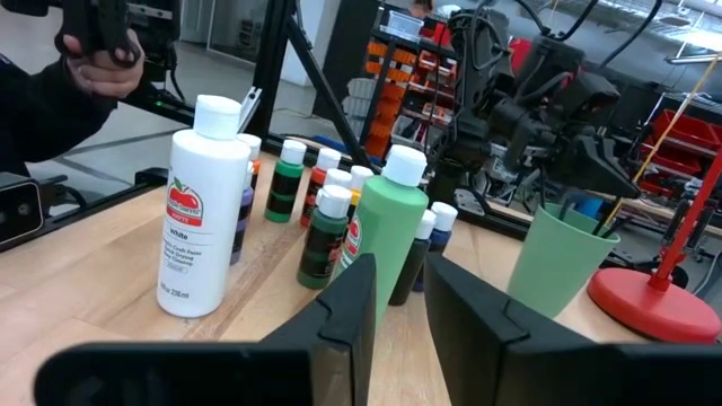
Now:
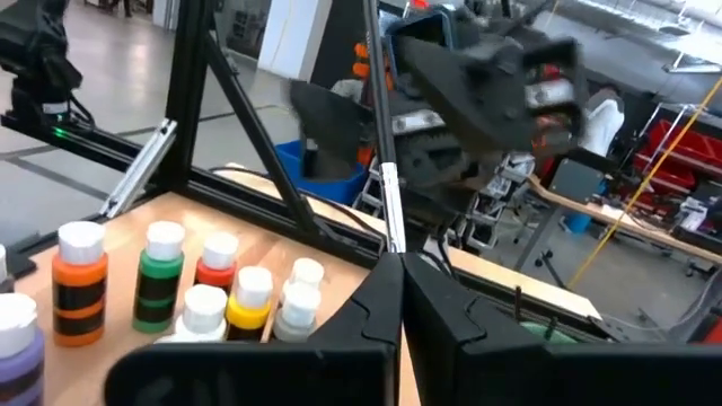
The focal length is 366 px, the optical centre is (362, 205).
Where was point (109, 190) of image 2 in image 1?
hidden
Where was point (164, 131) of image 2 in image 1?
[252, 96]
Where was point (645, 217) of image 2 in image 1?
[651, 197]
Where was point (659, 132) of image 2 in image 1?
[663, 121]
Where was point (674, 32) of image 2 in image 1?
[674, 22]
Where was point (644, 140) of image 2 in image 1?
[649, 129]
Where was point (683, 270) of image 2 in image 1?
[692, 255]
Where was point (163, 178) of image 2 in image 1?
hidden
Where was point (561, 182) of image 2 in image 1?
hidden
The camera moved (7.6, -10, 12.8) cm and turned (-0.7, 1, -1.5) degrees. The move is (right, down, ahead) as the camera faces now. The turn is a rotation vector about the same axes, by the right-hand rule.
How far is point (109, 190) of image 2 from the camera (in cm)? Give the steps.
In image 1: hidden, so can't triangulate
Depth ≈ 198.0 cm
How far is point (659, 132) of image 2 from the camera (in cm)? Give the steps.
In image 1: (663, 121)
Lens distortion: small
Without the rotation = (663, 121) rotated by (0.7, -1, 1.5) degrees = (655, 125)
Disparity in y = 125 − 132 = -7 px, too small to triangulate
Depth ≈ 382.1 cm
